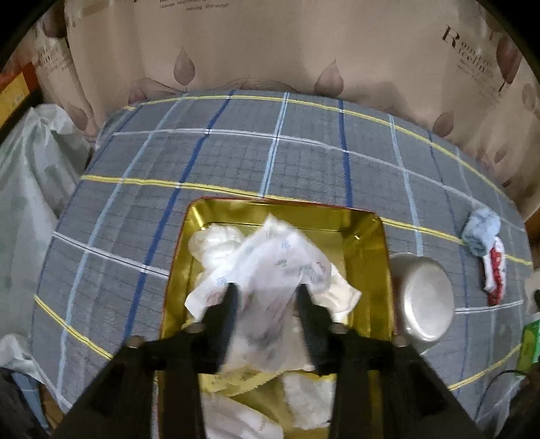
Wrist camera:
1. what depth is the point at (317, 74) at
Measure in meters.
About 0.279 m
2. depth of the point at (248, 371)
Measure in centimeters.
About 12.4 cm
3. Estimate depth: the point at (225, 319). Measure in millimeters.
About 86 mm
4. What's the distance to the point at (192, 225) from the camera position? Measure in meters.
About 0.172 m
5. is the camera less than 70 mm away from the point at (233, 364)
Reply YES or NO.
NO
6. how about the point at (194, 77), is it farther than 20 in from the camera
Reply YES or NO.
NO
